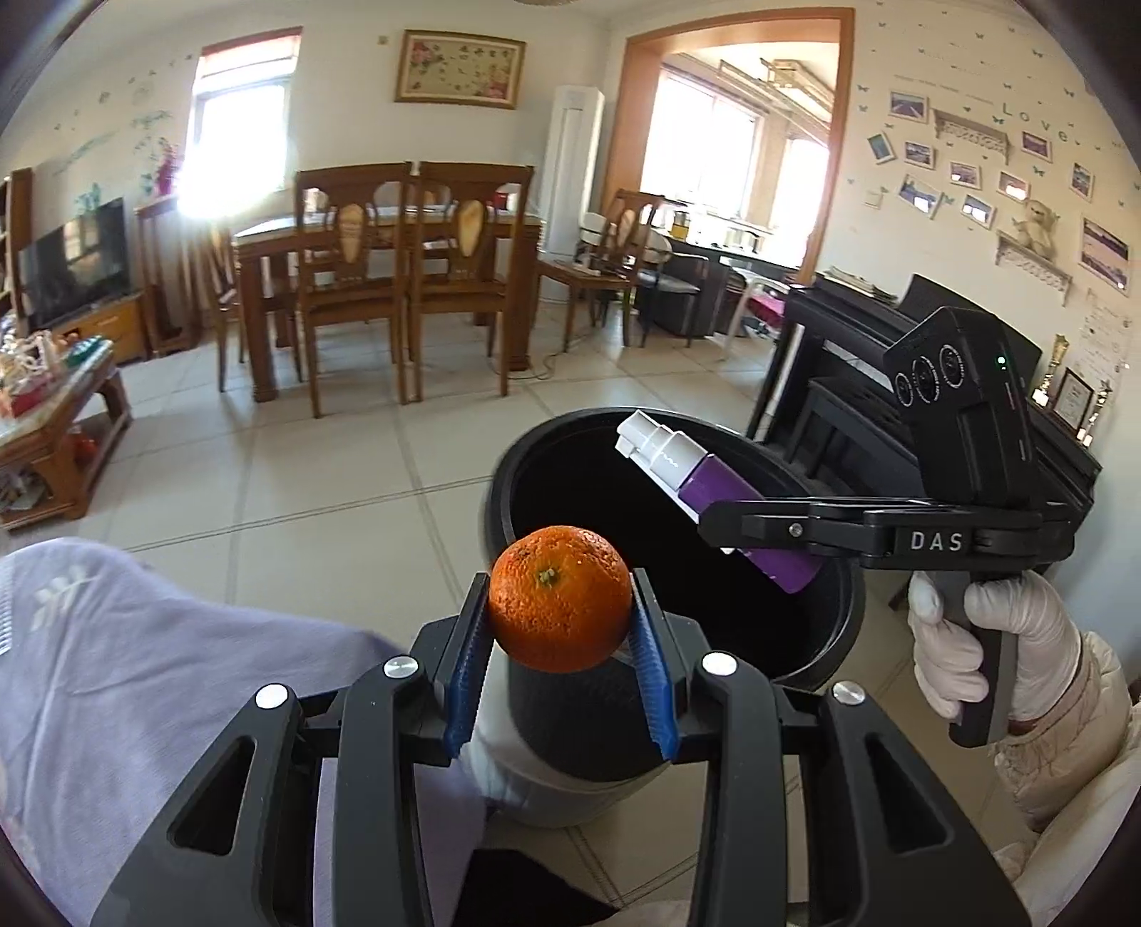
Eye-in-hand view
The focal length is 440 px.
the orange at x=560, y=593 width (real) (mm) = 35
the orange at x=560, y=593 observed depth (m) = 0.103
